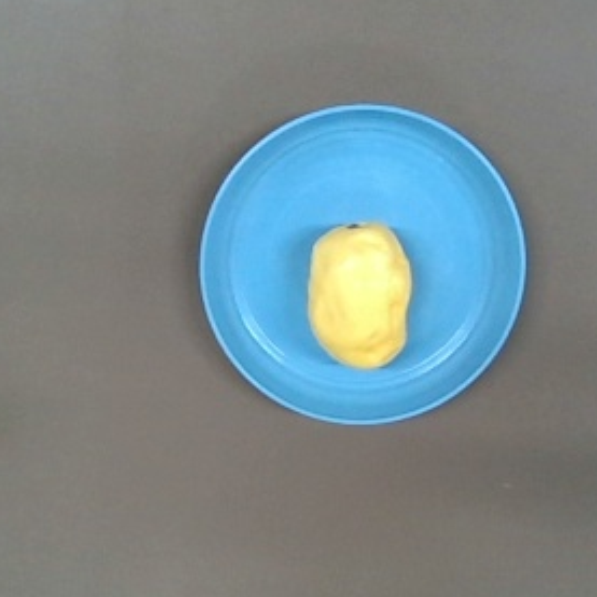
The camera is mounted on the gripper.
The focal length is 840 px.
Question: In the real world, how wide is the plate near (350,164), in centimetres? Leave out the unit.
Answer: 20.0

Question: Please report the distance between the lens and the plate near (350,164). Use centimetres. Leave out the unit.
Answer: 51.3

